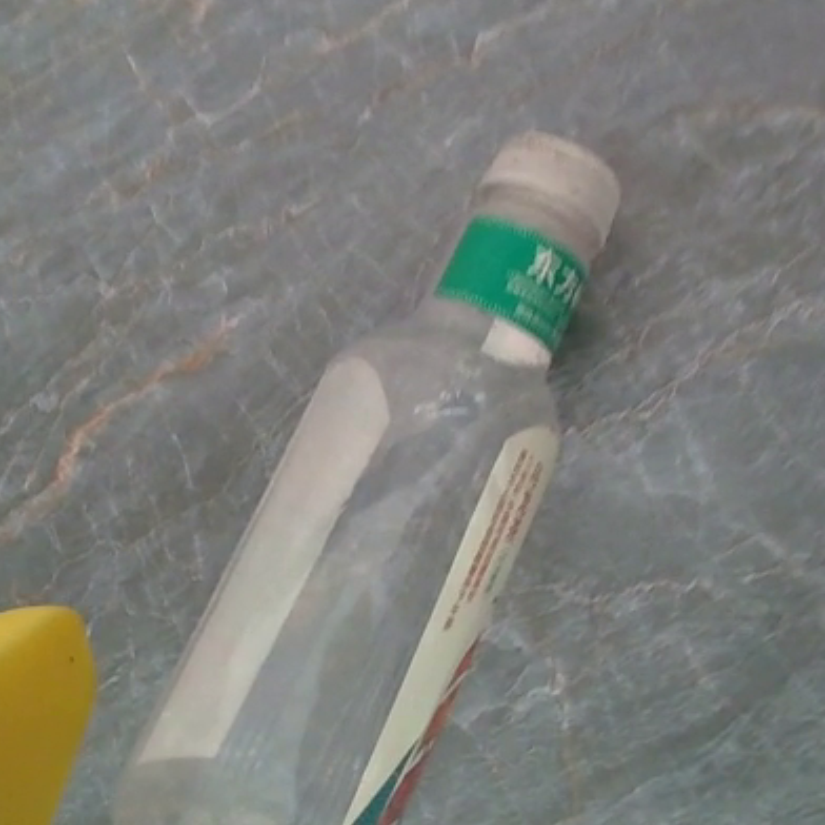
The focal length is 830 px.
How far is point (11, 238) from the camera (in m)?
0.347
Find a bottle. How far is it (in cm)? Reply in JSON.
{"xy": [299, 718], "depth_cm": 18.9}
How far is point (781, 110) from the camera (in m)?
0.265
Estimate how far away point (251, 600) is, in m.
0.200
